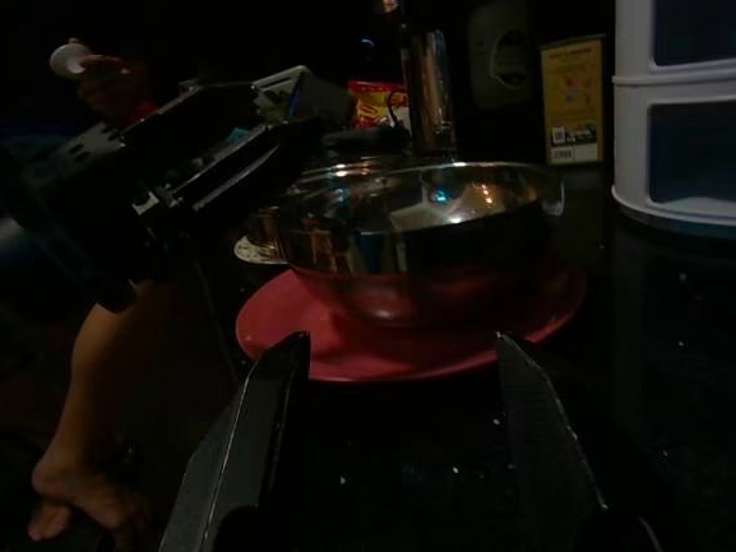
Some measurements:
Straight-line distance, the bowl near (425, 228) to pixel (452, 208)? 11.4 centimetres.
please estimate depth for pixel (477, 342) 26.3 centimetres.
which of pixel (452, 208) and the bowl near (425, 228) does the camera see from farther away Pixel (452, 208).
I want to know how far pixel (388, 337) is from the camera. 29.2 centimetres.
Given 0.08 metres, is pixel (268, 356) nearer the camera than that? No.
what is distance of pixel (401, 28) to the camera 59.1 centimetres.
